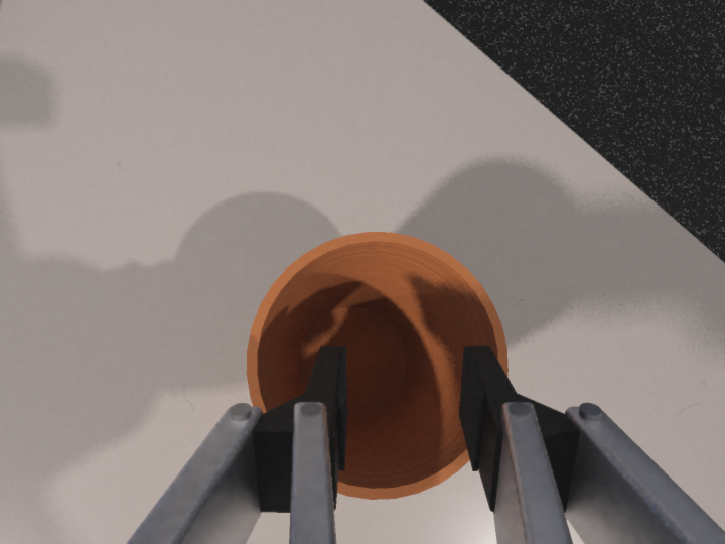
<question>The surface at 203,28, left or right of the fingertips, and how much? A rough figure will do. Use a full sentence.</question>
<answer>The left/right displacement of the surface at 203,28 relative to the tool tip is 9 centimeters to the left.</answer>
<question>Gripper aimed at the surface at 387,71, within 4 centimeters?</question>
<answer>No</answer>
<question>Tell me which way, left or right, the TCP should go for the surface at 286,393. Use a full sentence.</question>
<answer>The side of the gripper that the surface at 286,393 is on is the left.</answer>
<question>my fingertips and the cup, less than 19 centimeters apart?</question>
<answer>Yes</answer>
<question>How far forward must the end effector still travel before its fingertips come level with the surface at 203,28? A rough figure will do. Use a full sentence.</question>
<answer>The remaining forward travel before the fingers are even with the surface at 203,28 is 16 centimeters.</answer>
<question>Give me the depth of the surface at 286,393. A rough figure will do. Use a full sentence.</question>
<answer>Along the camera's viewing axis, the surface at 286,393 is 20 centimeters out.</answer>
